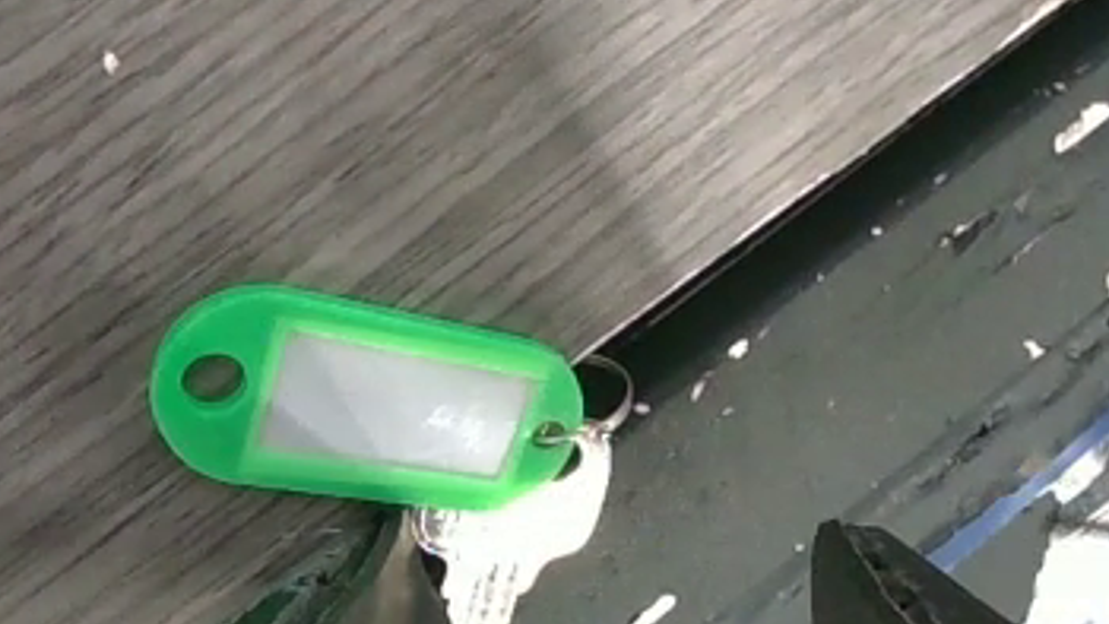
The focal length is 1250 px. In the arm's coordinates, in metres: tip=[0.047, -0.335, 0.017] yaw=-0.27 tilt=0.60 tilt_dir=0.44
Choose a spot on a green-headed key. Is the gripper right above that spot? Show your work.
Green-headed key: at (283, 388)
Spot straight below the gripper: (580, 516)
Gap right in the image ~ -0.034 m
Gap up in the image ~ 0.029 m
Image right, in the arm's axes = (cos(yaw), sin(yaw)) = (cos(-0.27), sin(-0.27)) = (0.964, -0.267)
Image up, in the arm's axes = (-sin(yaw), cos(yaw)) = (0.267, 0.964)
Move = gap right * image right + gap up * image up = -0.034 * (0.964, -0.267) + 0.029 * (0.267, 0.964) = (-0.025, 0.037) m
Target = tip + move = (0.047, -0.335) + (-0.025, 0.037) = (0.022, -0.298) m
Length of the move = sqrt((-0.025)**2 + 0.037**2) = 0.045 m
Lined up (within 0.02 m)? 0.045 >= 0.02, so no
